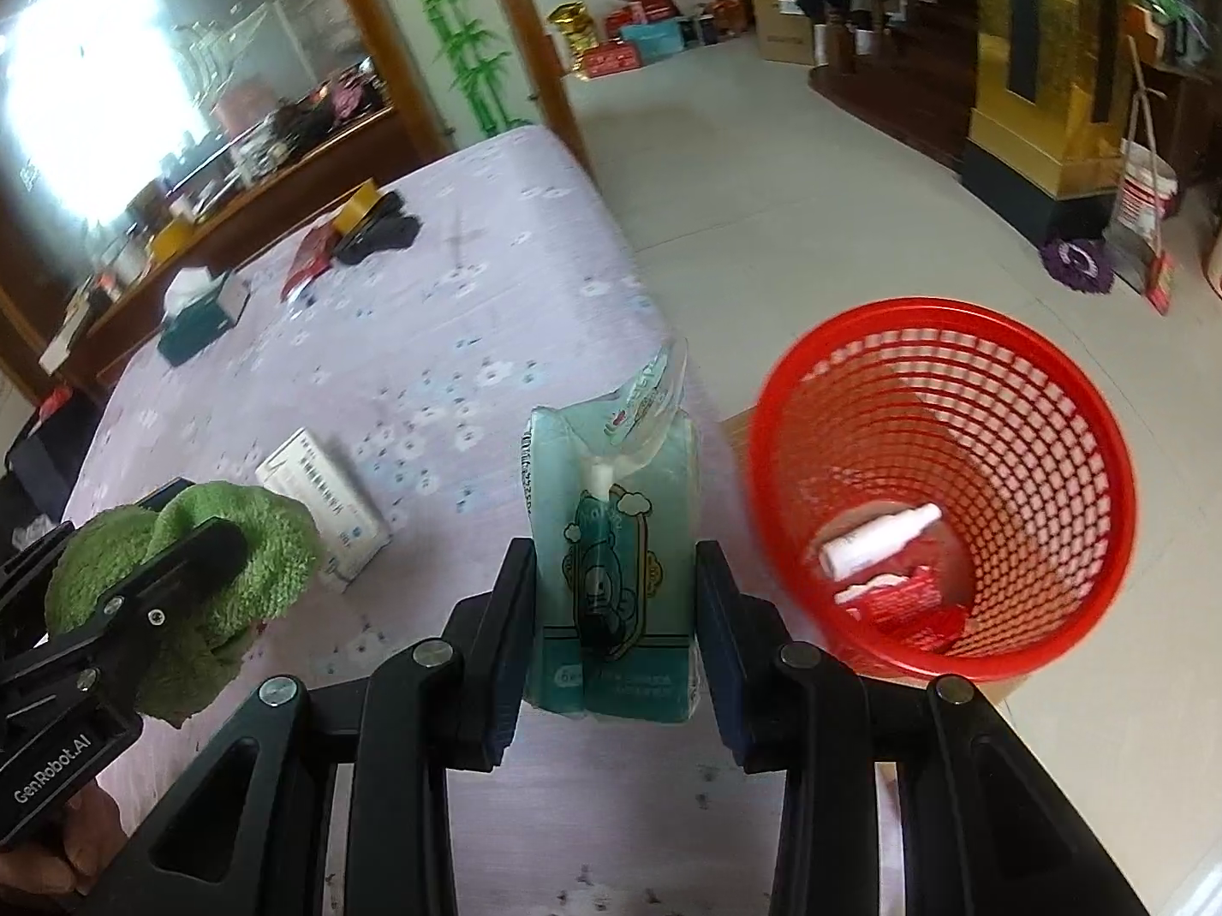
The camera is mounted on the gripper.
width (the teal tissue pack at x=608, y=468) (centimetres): 3.4
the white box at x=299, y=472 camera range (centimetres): 30.4
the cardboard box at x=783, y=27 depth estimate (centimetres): 251.7
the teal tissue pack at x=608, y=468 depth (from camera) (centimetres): 11.1
